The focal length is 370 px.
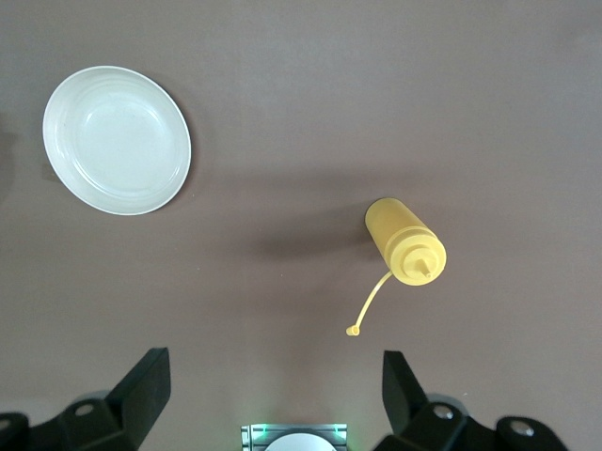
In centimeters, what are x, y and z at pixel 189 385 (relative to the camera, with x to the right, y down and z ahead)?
(-20.2, 28.2, 64.3)

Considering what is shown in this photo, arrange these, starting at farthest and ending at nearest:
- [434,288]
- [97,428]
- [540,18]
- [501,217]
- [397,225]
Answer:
[434,288] → [501,217] → [540,18] → [397,225] → [97,428]

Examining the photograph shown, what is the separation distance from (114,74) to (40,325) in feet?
1.420

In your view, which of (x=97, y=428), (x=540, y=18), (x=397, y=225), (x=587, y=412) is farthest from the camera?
(x=587, y=412)

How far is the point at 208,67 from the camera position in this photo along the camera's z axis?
48.3 centimetres

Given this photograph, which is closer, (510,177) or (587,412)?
(510,177)

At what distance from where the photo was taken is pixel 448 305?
1.956 feet

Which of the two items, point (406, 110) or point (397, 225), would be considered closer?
point (397, 225)

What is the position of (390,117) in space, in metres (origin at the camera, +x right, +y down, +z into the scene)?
(0.121, -0.152, 0.504)

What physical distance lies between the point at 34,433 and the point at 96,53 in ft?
1.682

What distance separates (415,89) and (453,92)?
0.175 feet

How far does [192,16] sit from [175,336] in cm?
48.6

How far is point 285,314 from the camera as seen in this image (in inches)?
23.59

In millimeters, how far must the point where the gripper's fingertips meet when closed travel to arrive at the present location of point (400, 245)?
253

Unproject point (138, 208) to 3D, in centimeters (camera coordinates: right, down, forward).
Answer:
(-23.8, -2.7, 52.5)

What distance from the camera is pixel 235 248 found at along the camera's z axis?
0.563 meters

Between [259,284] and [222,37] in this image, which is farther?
[259,284]

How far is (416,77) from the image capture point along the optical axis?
48.8 cm

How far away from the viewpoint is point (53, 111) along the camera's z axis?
0.480 metres

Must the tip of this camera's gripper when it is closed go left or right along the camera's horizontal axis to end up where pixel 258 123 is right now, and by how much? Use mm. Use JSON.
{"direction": "left", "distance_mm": 52}

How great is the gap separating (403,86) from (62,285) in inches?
23.73

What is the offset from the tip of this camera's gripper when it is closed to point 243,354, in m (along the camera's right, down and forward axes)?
(-0.092, 0.160, 0.459)

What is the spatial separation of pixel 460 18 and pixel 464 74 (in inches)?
2.73

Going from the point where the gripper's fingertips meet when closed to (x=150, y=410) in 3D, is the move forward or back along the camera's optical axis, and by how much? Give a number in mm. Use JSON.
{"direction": "back", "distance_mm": 33}

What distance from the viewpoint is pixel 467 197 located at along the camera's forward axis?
1.774ft

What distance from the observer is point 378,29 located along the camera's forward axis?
0.470 m

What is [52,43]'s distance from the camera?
474 mm
